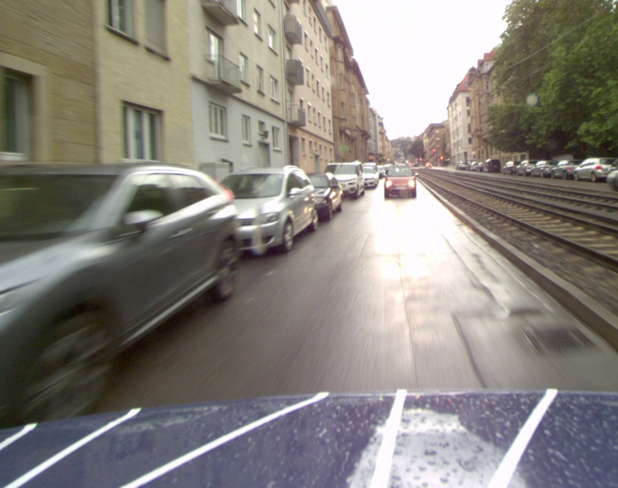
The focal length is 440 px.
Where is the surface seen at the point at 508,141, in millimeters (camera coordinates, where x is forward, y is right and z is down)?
(42924, 21130, -10508)

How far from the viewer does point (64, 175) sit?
995 centimetres

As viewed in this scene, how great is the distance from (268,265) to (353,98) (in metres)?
56.2

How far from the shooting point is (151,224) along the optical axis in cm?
552

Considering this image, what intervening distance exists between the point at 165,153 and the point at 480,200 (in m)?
13.5

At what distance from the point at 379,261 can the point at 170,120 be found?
881cm

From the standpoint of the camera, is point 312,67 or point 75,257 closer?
point 75,257

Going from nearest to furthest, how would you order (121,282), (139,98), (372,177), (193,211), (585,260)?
(121,282) → (193,211) → (585,260) → (139,98) → (372,177)

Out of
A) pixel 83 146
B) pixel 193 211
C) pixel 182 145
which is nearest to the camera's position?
pixel 193 211

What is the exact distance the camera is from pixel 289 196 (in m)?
8.98

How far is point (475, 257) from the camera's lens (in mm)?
8201

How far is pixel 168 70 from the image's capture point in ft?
44.3

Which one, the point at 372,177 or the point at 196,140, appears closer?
the point at 196,140

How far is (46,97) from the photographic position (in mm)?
9373

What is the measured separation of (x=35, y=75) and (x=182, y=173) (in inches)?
221

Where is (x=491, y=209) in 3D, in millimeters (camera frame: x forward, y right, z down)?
(15958, 6975, -1205)

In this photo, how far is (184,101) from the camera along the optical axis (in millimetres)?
14533

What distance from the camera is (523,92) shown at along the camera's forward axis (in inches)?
1629

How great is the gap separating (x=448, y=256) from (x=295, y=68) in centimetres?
2129

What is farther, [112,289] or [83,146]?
[83,146]

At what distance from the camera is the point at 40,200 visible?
12.7 ft

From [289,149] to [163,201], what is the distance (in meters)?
22.5

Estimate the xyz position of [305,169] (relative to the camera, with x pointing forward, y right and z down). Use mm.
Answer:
(31068, -93, -5198)
